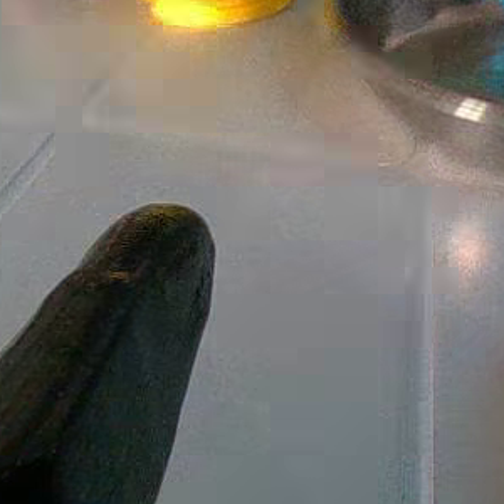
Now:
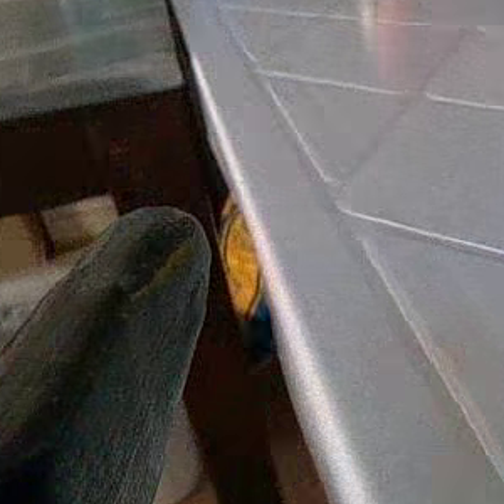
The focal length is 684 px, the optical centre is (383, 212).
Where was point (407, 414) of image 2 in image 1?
out of view
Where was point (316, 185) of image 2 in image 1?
out of view
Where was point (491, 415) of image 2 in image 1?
out of view
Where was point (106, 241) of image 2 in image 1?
on the gripper
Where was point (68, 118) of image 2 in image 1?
out of view
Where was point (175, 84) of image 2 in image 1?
out of view
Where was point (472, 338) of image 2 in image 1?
out of view
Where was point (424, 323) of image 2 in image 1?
out of view
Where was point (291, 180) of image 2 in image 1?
out of view
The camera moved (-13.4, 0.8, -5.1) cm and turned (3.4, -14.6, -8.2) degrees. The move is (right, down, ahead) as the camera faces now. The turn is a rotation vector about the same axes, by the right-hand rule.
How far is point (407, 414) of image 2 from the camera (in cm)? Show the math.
In image 1: out of view, so can't triangulate
Estimated depth ~ 15.8 cm
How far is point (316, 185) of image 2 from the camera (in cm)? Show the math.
In image 1: out of view, so can't triangulate
Estimated depth ~ 25.2 cm
